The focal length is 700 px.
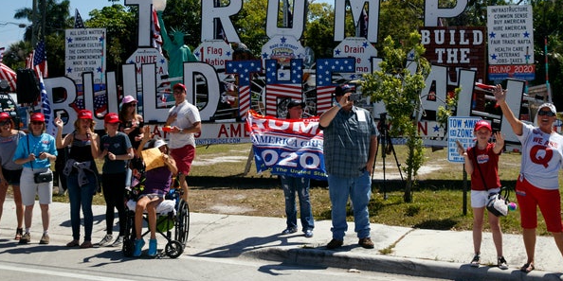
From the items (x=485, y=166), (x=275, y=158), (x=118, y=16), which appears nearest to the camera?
(x=485, y=166)

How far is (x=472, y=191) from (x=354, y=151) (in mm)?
1376

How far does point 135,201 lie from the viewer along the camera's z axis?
8.29 m

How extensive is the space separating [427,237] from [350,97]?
2.05 metres

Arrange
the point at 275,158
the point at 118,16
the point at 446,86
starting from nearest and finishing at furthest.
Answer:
1. the point at 275,158
2. the point at 446,86
3. the point at 118,16

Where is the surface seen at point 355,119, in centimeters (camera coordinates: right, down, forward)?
(86, -24, 810)

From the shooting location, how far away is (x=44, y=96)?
14639 millimetres

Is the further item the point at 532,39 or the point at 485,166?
the point at 532,39

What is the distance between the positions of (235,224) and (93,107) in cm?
757

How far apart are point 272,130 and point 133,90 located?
6748 millimetres

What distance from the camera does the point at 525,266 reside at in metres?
7.08

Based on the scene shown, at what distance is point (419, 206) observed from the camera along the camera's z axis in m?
10.7

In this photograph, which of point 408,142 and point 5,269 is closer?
point 5,269

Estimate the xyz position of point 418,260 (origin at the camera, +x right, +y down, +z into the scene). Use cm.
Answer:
(149, 131, 761)

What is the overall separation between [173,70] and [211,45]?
1130mm

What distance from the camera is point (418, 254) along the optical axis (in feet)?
26.0

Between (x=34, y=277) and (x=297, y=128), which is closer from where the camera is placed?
(x=34, y=277)

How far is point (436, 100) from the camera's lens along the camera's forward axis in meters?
14.8

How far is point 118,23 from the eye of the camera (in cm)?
4982

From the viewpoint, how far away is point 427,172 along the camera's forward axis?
16.6 metres

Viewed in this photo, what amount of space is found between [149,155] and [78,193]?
5.35ft

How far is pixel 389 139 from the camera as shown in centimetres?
1172

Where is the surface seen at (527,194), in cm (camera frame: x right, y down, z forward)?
(241, 53, 687)
